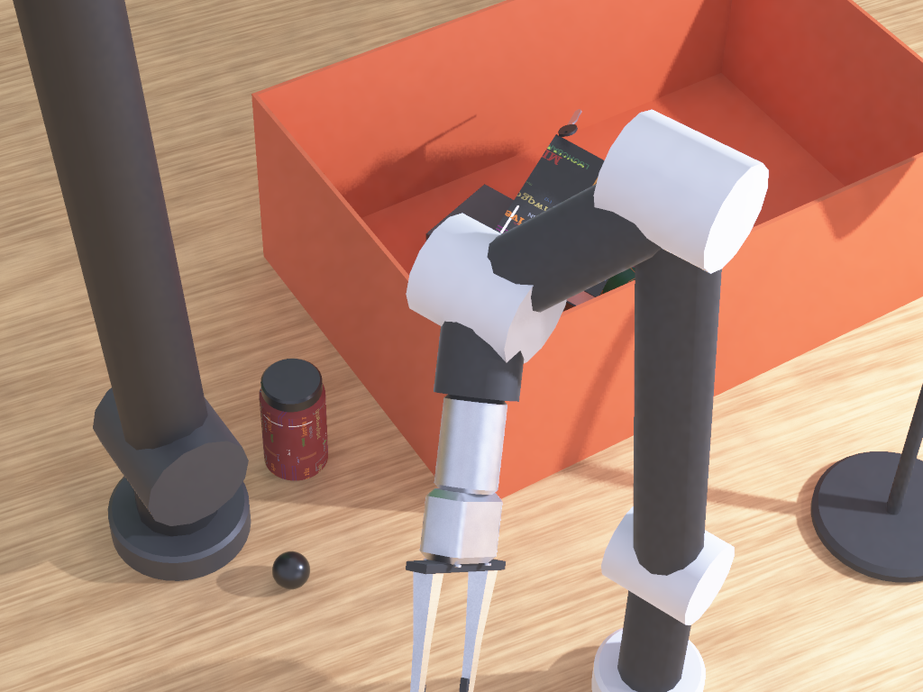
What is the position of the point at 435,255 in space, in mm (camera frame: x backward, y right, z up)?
(-1243, -16, 58)

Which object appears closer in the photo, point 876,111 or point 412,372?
point 412,372

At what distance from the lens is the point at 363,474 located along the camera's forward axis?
6.042 ft

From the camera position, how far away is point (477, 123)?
2079 mm

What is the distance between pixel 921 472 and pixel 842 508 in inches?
3.64

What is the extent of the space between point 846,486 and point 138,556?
0.66 meters

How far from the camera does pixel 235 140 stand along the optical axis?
2161mm

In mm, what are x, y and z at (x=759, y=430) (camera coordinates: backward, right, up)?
(-1890, 290, -82)

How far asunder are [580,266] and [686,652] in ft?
1.90

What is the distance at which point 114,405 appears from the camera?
1.69m

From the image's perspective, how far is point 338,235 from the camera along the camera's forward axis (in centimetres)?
181.8

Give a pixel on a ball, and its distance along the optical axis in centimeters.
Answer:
(291, 570), 172.6 centimeters

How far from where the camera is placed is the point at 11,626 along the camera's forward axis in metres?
1.72

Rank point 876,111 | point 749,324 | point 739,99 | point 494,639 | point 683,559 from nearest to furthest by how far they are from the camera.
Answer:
point 683,559, point 494,639, point 749,324, point 876,111, point 739,99

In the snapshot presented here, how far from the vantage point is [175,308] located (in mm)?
1548

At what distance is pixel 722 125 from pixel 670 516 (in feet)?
2.79

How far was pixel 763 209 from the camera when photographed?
2099 millimetres

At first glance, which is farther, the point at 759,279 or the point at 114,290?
the point at 759,279
